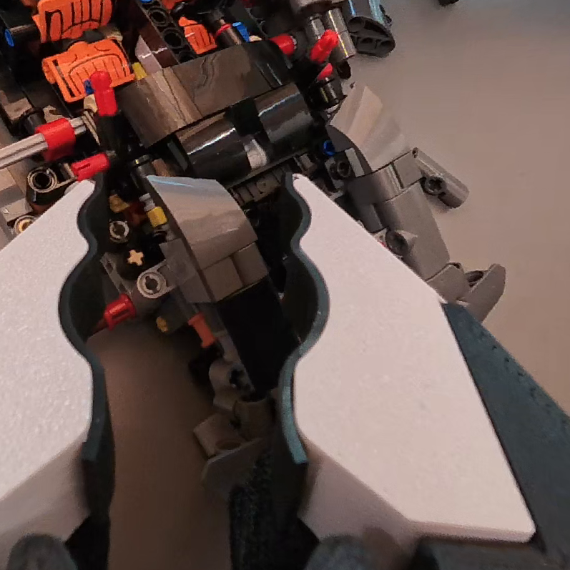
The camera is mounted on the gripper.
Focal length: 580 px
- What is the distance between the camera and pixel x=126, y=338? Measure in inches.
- 6.2 in
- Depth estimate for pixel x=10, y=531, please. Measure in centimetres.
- 6.2 cm
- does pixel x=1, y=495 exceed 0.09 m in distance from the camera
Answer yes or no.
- no
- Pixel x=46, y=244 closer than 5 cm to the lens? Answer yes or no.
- no
